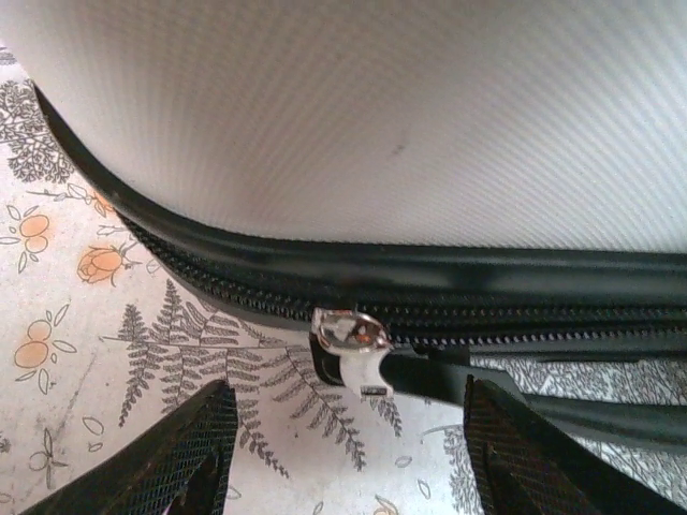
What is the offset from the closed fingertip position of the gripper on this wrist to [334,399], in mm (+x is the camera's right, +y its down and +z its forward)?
(-6, 26, 76)

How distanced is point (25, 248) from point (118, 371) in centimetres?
7.6

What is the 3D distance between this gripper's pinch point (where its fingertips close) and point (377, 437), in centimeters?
8.2

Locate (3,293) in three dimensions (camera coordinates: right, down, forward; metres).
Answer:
(-0.148, 0.016, 0.180)

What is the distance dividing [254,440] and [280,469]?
15 mm

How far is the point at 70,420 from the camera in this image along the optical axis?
16.2 centimetres

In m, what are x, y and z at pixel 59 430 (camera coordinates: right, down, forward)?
(-0.110, 0.067, 0.160)

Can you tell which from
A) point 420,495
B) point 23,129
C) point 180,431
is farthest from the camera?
point 23,129

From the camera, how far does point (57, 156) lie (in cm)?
21.0

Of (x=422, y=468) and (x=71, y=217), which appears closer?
(x=422, y=468)

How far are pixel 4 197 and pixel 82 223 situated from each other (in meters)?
0.041

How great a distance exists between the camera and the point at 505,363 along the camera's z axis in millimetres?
182

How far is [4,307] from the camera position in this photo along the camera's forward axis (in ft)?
0.583

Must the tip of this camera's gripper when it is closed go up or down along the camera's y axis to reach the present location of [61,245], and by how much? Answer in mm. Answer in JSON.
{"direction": "up", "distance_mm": 38}

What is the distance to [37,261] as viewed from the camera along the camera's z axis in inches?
7.36

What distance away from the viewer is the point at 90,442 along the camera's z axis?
0.159 metres

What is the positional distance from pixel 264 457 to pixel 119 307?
0.089m

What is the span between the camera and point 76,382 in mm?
167

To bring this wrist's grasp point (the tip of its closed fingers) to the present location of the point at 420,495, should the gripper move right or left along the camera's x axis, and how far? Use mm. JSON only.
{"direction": "right", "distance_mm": 27}

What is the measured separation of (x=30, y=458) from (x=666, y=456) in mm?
250

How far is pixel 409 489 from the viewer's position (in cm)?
16.0

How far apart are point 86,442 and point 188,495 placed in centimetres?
10.9

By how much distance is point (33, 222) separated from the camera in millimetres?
194

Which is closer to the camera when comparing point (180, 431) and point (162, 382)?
point (180, 431)

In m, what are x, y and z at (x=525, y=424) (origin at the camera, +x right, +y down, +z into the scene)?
(0.030, 0.028, 0.068)

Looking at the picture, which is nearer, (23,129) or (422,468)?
(422,468)

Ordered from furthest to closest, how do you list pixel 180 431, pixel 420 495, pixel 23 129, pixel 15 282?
pixel 23 129
pixel 15 282
pixel 420 495
pixel 180 431
